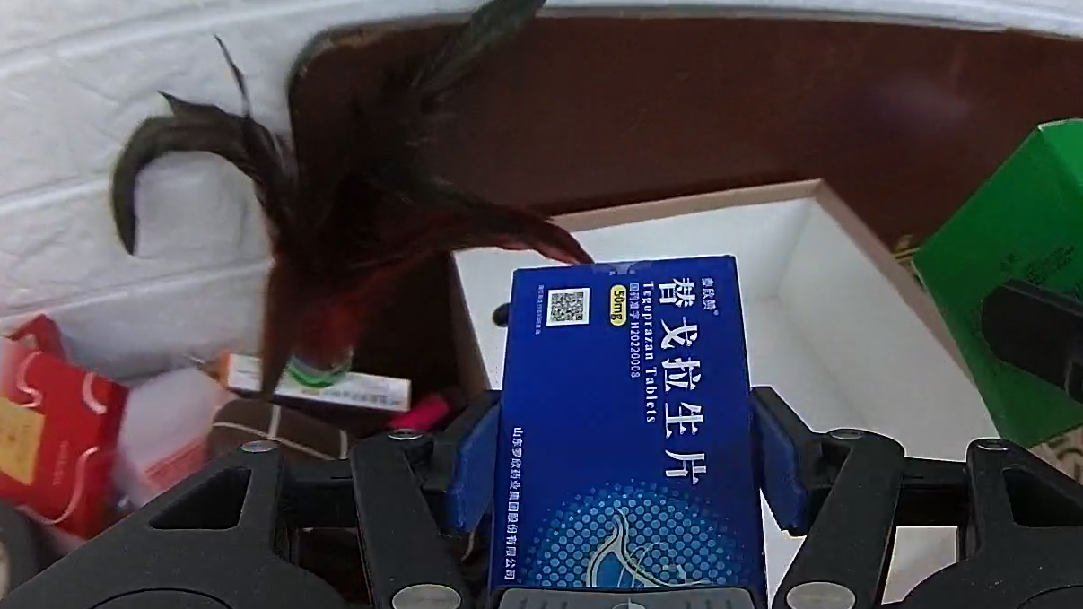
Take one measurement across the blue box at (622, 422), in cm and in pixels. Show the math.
Actual span: about 4.6 cm
Opposite edges: (501, 416), (752, 430)
Apparent span = sqrt((752 - 501)^2 + (430 - 416)^2) = 251 px
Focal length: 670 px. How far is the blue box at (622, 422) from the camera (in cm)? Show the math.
Depth = focal length * actual span / apparent span = 670 * 4.6 / 251 = 12.3 cm
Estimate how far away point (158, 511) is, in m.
0.066
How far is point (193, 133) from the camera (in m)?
0.268
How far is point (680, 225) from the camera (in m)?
0.425
